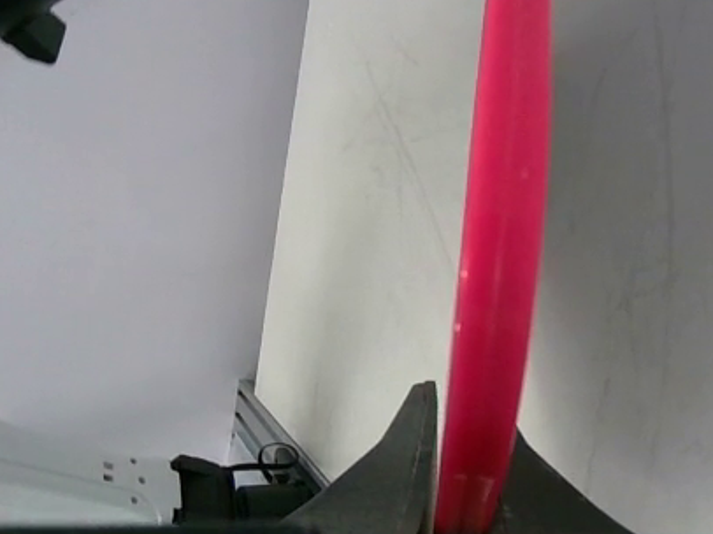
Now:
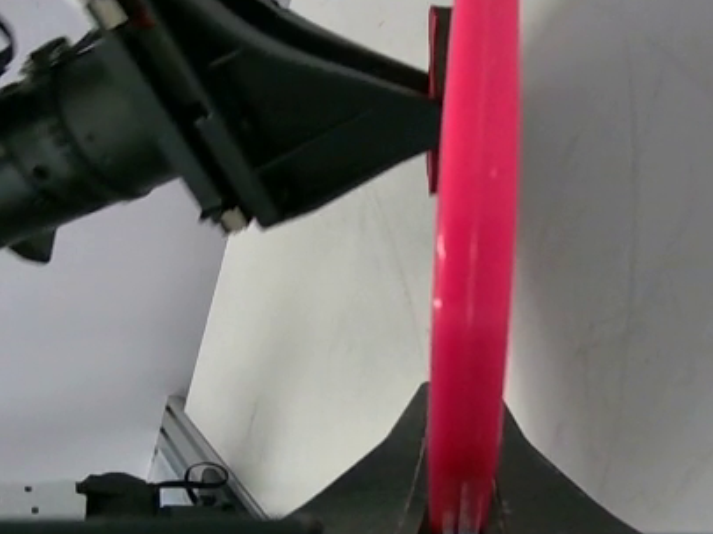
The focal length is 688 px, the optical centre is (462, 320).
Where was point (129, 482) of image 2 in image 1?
[207, 465]
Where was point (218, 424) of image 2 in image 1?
[286, 403]
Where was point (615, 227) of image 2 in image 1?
[650, 168]
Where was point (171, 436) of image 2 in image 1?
[245, 419]
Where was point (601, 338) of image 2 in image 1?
[643, 286]
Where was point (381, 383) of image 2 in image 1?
[432, 353]
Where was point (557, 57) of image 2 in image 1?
out of view
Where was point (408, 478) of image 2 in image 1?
on the gripper
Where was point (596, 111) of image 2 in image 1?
[621, 46]
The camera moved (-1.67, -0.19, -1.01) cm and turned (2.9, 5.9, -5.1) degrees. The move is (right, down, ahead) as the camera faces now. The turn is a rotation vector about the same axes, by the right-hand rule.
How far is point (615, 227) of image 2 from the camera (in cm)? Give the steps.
Same point in image 1: (650, 168)
Lens distortion: small
Corrected for the turn = (650, 168) rotated by (-2.9, -5.9, 5.1) degrees = (585, 221)
Disparity in x = 585 − 615 = -30 px
Pixels from centre = 585 − 462 = 123 px
Depth = (focal length × move right − pixels from centre × move ahead) ÷ disparity = (688 × (-1.67) − 123 × (-1.01)) ÷ (-30) = (-1148.96 − (-124.23)) ÷ (-30) = -1024.73 ÷ (-30) = 34.2 cm
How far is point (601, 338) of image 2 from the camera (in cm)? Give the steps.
Same point in image 1: (643, 286)
Lens distortion: small
Corrected for the turn = (643, 286) rotated by (-2.9, -5.9, 5.1) degrees = (570, 334)
Disparity in x = 570 − 601 = -31 px
Pixels from centre = 570 − 462 = 108 px
Depth = (focal length × move right − pixels from centre × move ahead) ÷ disparity = (688 × (-1.67) − 108 × (-1.01)) ÷ (-31) = (-1148.96 − (-109.08)) ÷ (-31) = -1039.88 ÷ (-31) = 33.5 cm
